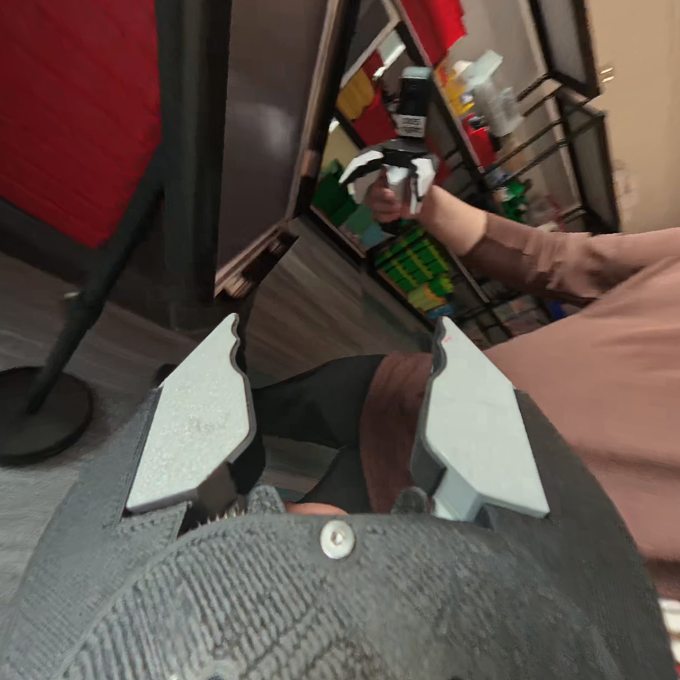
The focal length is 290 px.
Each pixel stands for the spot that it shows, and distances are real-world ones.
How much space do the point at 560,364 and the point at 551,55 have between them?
279.9cm

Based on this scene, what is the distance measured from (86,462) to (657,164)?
14.410 ft

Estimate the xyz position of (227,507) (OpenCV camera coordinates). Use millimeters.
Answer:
(-27, 40, 69)

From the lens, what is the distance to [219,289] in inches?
8.68

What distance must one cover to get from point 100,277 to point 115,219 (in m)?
0.798

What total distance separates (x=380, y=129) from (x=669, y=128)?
100.98 inches

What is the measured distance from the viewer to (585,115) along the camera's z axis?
71.06 inches

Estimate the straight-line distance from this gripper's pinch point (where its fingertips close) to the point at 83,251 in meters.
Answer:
1.236

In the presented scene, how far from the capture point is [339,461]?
0.596m

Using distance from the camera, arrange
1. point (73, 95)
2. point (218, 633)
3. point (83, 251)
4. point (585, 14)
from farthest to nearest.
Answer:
1. point (585, 14)
2. point (83, 251)
3. point (73, 95)
4. point (218, 633)

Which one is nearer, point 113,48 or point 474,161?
point 113,48

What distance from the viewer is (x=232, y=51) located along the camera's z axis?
143 mm

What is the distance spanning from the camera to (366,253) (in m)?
2.751

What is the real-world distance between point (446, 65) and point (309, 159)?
6.485ft

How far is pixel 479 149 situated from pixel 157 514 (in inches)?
96.77

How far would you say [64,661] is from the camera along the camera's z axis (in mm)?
40

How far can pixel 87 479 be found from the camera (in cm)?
6.3

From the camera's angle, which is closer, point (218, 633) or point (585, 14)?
point (218, 633)

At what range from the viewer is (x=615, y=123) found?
2.324 metres

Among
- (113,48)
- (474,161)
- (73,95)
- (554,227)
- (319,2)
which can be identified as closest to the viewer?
(319,2)

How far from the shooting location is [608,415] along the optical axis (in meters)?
0.302

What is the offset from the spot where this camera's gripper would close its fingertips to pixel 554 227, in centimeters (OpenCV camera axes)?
(188.4, -97.1, 235.8)

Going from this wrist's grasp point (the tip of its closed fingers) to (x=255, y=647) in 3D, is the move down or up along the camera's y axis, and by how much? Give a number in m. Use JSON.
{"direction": "down", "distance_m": 0.057}

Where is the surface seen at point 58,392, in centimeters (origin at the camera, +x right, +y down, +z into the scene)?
(-75.0, 14.0, 76.0)

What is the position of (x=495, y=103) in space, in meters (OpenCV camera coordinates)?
(1.022, -1.559, 1.878)

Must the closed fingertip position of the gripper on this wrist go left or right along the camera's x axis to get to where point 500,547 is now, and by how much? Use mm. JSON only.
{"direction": "right", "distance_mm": 29}

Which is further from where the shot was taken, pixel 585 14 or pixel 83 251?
pixel 585 14
